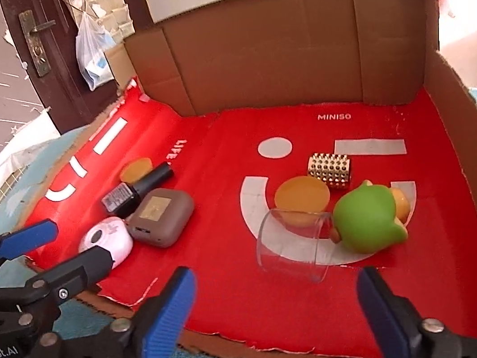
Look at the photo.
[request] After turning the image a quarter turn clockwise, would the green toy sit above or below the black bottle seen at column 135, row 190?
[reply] below
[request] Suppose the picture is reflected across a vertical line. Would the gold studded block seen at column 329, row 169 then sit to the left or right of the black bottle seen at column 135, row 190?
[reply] left
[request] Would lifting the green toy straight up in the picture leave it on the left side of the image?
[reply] no
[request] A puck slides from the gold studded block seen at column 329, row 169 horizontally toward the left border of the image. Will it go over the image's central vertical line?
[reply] yes
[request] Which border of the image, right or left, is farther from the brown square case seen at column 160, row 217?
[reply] right
